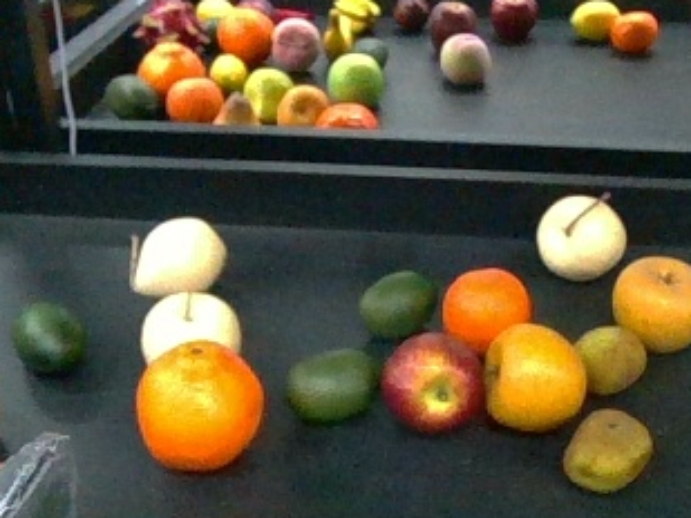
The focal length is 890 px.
Pixel 242,461 has a depth from the camera of 702 mm.
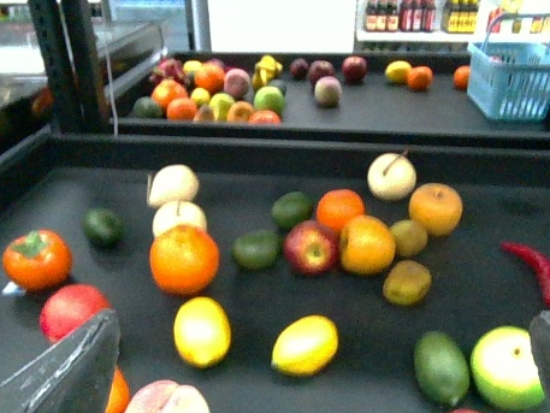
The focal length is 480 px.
The similar yellow oval fruit located at 202,330 has a depth from the camera of 571 mm.
